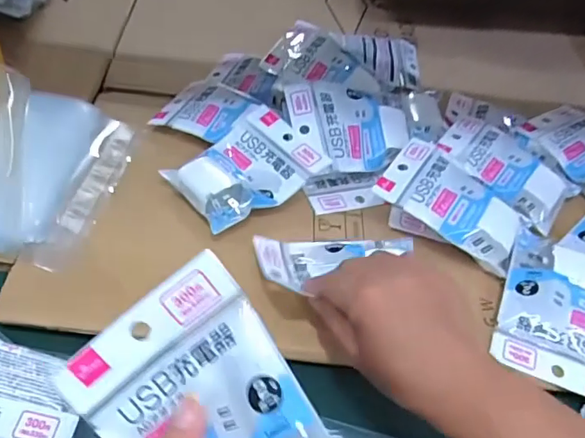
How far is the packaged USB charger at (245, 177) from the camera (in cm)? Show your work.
Endpoints: (192, 207), (298, 131)
Real size ≈ 12.1 cm
Size in the image = √((298 − 192)² + (207 − 131)²) = 130 px
Focal length ≈ 510 px
Depth = focal length × real size / size in the image = 510 × 12.1 / 130 = 47.5 cm
